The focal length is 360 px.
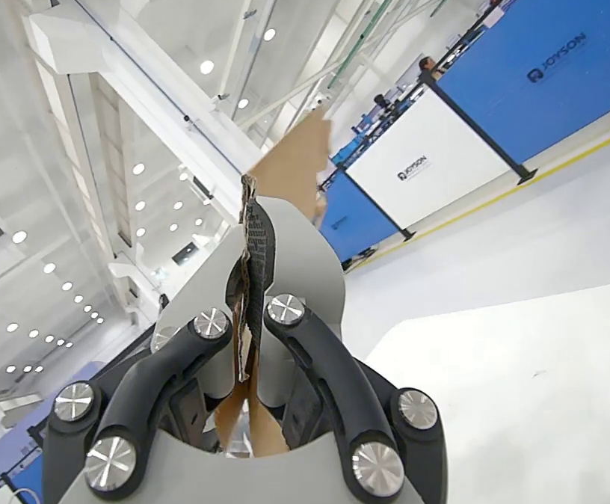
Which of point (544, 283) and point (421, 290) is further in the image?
point (421, 290)

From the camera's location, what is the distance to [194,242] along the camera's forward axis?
5.382m

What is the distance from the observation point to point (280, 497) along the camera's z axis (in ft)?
0.193

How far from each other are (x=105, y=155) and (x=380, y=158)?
3.305 metres

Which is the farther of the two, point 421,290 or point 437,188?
point 437,188

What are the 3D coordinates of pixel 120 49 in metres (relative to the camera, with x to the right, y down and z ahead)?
(-1.481, -1.604, 2.558)

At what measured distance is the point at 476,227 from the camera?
2.899 metres

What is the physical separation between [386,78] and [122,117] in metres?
3.740

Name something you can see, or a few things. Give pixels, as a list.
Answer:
- carton (303, 154)

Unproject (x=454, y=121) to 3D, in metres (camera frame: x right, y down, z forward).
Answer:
(1.167, -1.037, 2.895)

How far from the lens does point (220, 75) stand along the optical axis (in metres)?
4.699

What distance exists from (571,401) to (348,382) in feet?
1.315

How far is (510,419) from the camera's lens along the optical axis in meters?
0.411

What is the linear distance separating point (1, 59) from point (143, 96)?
45.27 inches

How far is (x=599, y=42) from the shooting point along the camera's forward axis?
81.65 inches

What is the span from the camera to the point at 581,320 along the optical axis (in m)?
0.443

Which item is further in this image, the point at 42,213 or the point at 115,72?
the point at 42,213

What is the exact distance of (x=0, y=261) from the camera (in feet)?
13.399
